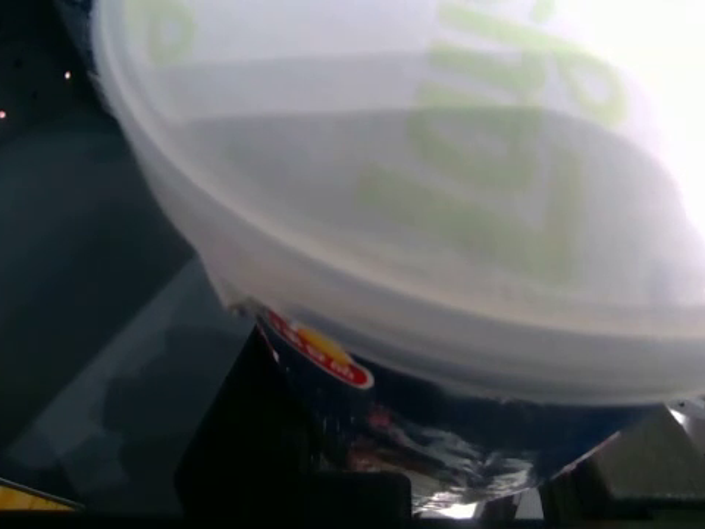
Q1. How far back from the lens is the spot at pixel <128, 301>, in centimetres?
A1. 27.7 cm

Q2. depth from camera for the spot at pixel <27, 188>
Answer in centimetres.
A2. 31.1 cm

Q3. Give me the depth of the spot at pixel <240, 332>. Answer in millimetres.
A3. 274 mm

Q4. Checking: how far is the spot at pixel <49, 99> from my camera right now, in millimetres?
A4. 343 mm

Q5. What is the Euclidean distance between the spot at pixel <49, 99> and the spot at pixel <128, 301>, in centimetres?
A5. 17.0 cm

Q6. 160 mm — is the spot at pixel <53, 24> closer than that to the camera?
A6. Nope

